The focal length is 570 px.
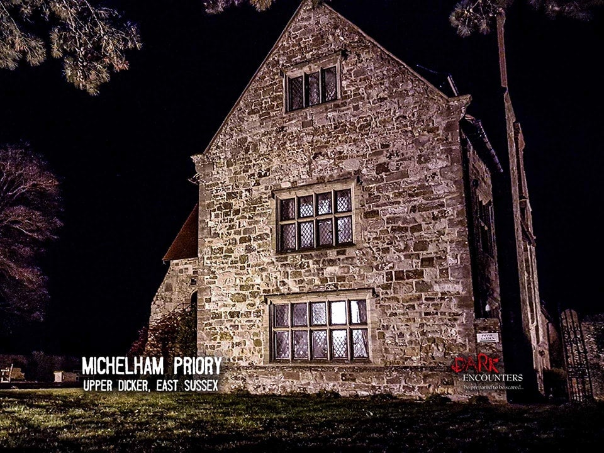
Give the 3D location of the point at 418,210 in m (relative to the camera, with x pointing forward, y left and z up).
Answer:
(14.64, -2.97, 0.41)

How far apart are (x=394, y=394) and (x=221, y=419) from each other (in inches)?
213

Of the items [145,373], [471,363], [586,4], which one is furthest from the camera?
[145,373]

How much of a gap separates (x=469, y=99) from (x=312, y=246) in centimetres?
567

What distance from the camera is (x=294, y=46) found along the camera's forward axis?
56.9 ft

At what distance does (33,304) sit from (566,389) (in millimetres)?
23183

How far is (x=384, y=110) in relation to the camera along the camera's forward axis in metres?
15.5

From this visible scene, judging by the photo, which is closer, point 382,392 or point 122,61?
point 122,61

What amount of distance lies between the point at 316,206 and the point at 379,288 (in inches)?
119

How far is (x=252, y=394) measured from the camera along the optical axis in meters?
15.9

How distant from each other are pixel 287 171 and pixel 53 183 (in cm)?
1478

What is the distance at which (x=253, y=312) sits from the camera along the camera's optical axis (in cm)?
1648

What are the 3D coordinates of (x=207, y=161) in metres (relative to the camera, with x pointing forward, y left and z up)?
(18.42, 3.05, 2.09)

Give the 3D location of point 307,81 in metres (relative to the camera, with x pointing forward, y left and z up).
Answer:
(17.16, -0.18, 4.34)

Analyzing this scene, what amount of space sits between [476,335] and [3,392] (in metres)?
14.3

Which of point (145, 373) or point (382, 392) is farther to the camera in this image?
point (145, 373)

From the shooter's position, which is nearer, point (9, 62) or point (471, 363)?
point (9, 62)

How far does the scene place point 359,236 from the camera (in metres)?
15.2

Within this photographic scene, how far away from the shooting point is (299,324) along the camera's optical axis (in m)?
15.9

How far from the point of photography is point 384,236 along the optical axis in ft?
49.0

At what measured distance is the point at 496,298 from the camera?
17.5m

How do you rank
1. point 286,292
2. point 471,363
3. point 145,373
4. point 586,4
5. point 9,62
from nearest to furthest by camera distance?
point 586,4 < point 9,62 < point 471,363 < point 286,292 < point 145,373

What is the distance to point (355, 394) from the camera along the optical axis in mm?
14484
